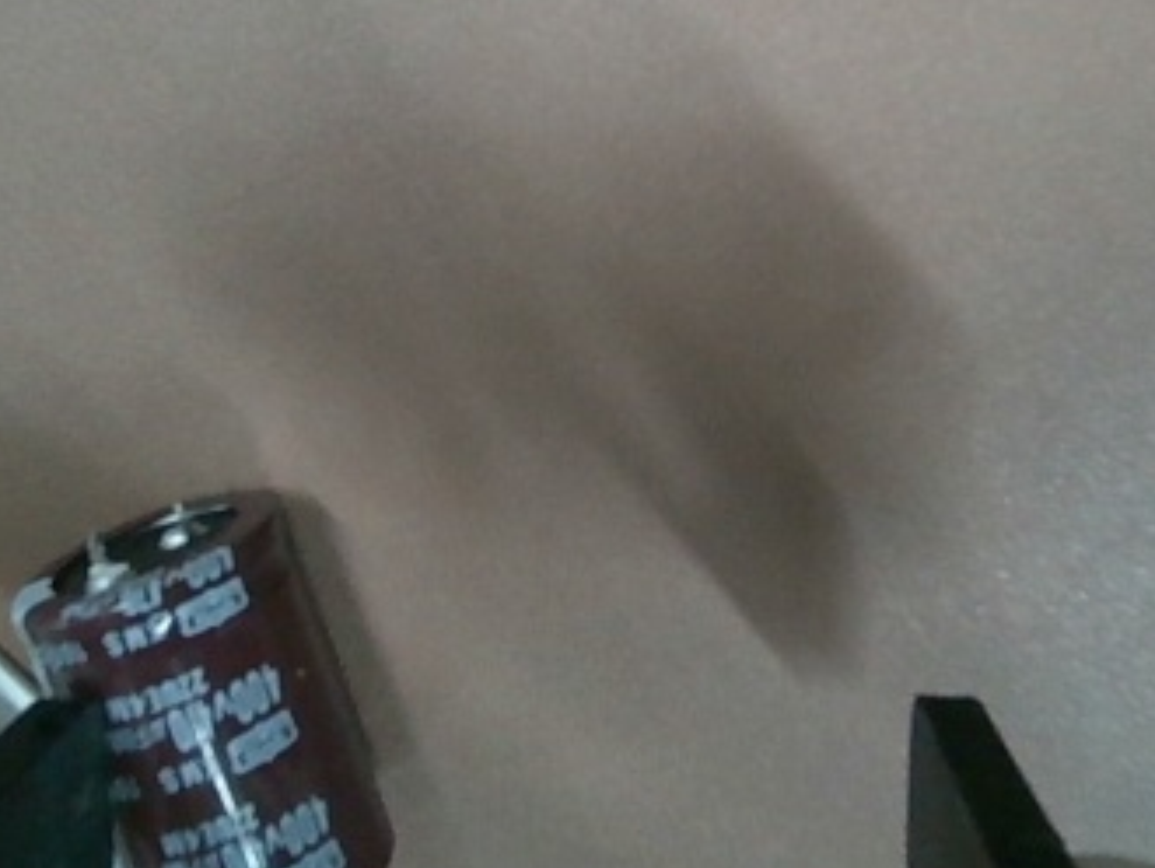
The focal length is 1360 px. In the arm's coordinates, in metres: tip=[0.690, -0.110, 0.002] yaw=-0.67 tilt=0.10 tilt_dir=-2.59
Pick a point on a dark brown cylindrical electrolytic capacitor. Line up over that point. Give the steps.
Dark brown cylindrical electrolytic capacitor: at (176, 617)
Spot straight below the gripper: (516, 736)
Error right in the image: about -0.032 m
Error up in the image: about 0.029 m
Image right, in the arm's axes = (cos(yaw), sin(yaw)) = (cos(-0.67), sin(-0.67)) = (0.784, -0.621)
Image up, in the arm's axes = (-sin(yaw), cos(yaw)) = (0.621, 0.784)
Move = error right * image right + error up * image up = -0.032 * (0.784, -0.621) + 0.029 * (0.621, 0.784) = (-0.007, 0.043) m
New position = tip + move = (0.690, -0.110) + (-0.007, 0.043) = (0.683, -0.067) m
Distance to move = sqrt((-0.007)^2 + 0.043^2) = 0.044 m
Already lined up (within 0.02 m)? 0.044 >= 0.02, so no
